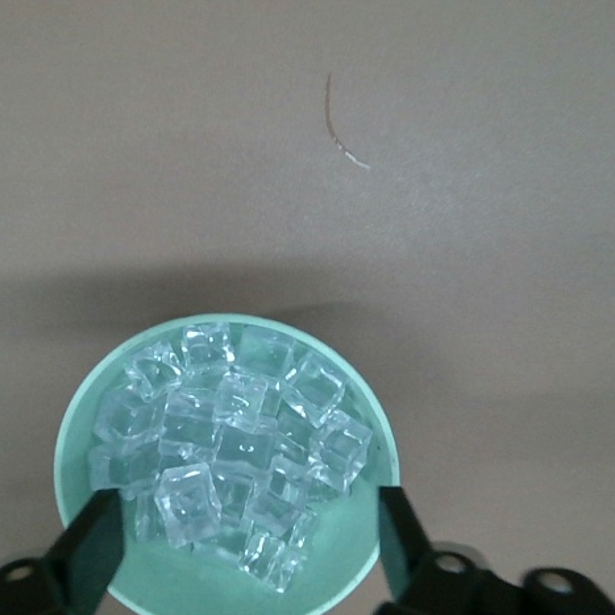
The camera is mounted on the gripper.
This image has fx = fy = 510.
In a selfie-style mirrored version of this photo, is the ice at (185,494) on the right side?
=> yes
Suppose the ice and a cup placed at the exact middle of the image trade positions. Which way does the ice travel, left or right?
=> right
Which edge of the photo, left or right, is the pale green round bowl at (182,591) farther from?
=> right
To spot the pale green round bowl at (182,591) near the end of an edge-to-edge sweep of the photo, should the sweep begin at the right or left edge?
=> right
